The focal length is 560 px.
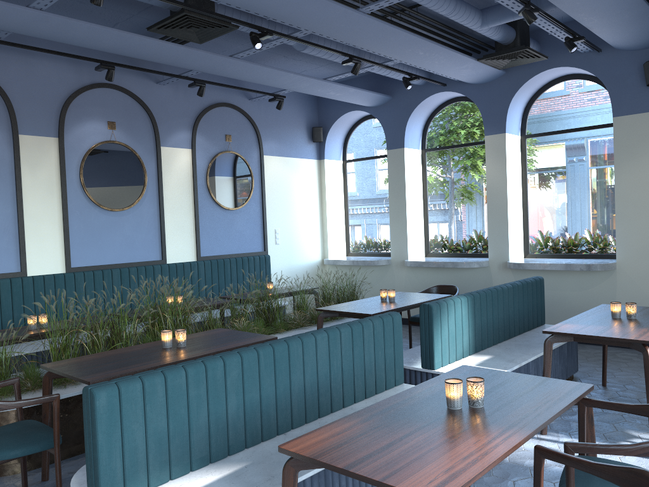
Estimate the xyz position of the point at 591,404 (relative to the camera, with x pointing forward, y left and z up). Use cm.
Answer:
(262, -124, -75)

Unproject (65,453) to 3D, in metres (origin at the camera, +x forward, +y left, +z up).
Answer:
(3.96, 1.83, -1.48)

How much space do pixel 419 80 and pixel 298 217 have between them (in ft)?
10.0

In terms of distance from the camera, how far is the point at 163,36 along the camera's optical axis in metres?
6.71

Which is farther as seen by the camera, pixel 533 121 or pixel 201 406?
pixel 533 121

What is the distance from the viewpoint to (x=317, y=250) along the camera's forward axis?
31.3ft

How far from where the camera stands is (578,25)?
6.70m

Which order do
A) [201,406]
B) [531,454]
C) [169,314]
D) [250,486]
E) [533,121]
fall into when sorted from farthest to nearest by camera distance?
1. [533,121]
2. [169,314]
3. [531,454]
4. [201,406]
5. [250,486]

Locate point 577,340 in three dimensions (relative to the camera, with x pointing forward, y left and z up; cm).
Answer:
(403, -181, -70)

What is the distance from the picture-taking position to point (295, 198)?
30.0 ft

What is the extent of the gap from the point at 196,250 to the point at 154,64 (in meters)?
2.49

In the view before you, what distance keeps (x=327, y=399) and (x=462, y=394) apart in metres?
0.94

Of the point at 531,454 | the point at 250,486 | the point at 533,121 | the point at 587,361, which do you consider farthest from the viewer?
the point at 533,121

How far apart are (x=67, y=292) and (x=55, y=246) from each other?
52 centimetres

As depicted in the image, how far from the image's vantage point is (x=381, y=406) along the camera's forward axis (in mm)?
2519

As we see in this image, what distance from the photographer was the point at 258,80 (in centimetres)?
692

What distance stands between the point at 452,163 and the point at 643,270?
309cm

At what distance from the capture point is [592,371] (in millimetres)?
5641

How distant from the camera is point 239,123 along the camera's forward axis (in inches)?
327

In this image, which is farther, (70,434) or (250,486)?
(70,434)

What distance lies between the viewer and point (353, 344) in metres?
3.51

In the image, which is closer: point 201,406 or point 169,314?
point 201,406

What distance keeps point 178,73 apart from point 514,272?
5.20 metres
